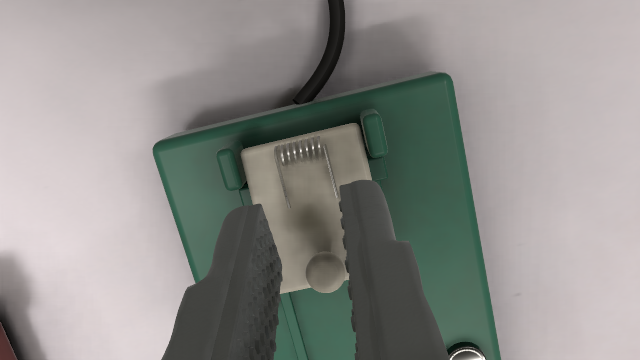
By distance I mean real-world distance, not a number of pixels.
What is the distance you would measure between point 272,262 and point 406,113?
2.87 inches

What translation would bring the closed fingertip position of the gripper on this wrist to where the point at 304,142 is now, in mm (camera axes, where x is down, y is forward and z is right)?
(-19, 5, -2)

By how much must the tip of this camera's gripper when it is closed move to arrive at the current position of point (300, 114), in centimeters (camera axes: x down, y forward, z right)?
(-2.9, 1.9, -0.4)

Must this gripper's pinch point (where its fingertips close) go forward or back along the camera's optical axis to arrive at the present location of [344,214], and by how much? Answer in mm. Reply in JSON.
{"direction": "back", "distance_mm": 34}

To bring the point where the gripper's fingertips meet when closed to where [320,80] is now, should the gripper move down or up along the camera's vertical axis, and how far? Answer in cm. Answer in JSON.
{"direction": "up", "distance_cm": 4.3}

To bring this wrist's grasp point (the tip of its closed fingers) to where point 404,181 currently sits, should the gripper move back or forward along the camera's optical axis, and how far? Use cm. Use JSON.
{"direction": "forward", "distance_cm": 2.3}

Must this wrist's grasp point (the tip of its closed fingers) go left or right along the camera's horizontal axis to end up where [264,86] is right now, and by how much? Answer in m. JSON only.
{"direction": "left", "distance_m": 0.019}

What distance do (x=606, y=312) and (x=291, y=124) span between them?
165mm

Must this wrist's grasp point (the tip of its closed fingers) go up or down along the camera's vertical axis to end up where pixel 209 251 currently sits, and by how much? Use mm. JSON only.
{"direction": "down", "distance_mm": 20}

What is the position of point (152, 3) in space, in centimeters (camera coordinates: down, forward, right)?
(-6.9, 18.6, -6.5)

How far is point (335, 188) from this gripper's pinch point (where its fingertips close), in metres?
0.011

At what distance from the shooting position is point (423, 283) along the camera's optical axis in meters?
0.179

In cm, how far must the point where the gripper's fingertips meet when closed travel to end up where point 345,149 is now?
2.1

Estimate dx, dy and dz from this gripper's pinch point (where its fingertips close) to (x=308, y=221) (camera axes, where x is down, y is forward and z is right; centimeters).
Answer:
(0.7, 0.9, -0.1)

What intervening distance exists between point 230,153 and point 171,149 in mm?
31

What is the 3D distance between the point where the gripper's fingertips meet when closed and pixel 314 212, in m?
0.009

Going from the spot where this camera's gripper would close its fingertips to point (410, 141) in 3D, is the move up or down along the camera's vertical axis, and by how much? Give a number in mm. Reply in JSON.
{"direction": "up", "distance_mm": 20}

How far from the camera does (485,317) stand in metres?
0.181

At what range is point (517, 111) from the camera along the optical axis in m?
0.192

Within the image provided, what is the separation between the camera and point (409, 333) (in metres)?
0.074
